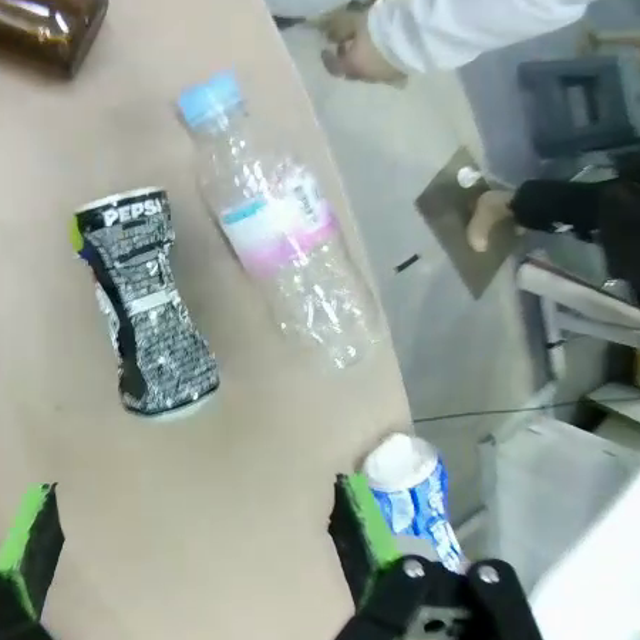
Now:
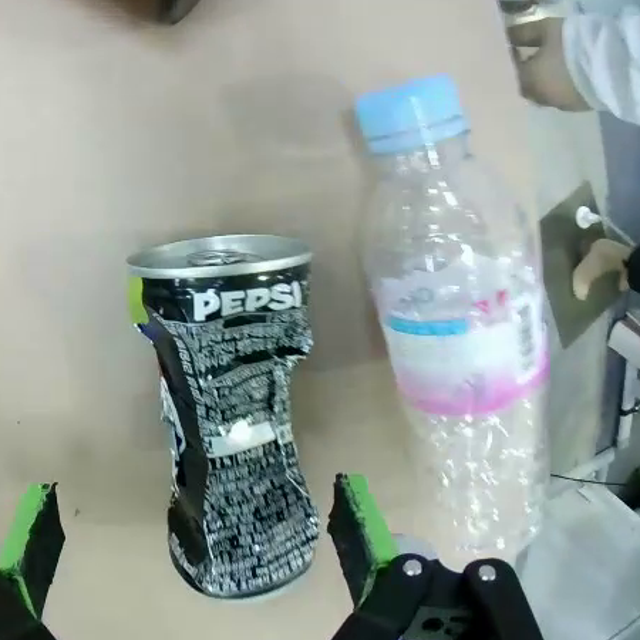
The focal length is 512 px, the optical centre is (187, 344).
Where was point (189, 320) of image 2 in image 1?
[104, 227]
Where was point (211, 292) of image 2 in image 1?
[111, 209]
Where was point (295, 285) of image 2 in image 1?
[156, 200]
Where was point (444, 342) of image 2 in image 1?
[254, 218]
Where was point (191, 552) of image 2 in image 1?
[135, 391]
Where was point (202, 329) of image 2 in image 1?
[111, 231]
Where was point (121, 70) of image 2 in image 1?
[42, 113]
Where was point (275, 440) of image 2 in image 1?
[170, 301]
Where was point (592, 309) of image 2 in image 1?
[495, 259]
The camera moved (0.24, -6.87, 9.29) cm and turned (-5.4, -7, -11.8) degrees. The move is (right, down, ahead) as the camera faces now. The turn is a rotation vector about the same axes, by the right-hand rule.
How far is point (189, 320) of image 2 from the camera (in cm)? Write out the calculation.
Same point in image 1: (104, 227)
Lens distortion: small
Without the rotation = (104, 227) rotated by (5.4, 7, 11.8) degrees = (197, 168)
Disparity in y = 168 - 320 = -152 px
Pixels from centre = 168 - 344 = -176 px
Depth = (focal length * move down - pixels from centre * move ahead) / disparity = (512 * (-6.87) - (-176) * 9.29) / (-152) = (-3517.44 - (-1635.04)) / (-152) = -1882.4 / (-152) = 12.4 cm
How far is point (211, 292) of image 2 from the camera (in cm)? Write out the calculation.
Same point in image 1: (111, 209)
Lens distortion: small
Without the rotation = (111, 209) rotated by (5.4, 7, 11.8) degrees = (207, 151)
Disparity in y = 151 - 292 = -141 px
Pixels from centre = 151 - 344 = -193 px
Depth = (focal length * move down - pixels from centre * move ahead) / disparity = (512 * (-6.87) - (-193) * 9.29) / (-141) = (-3517.44 - (-1792.97)) / (-141) = -1724.47 / (-141) = 12.2 cm
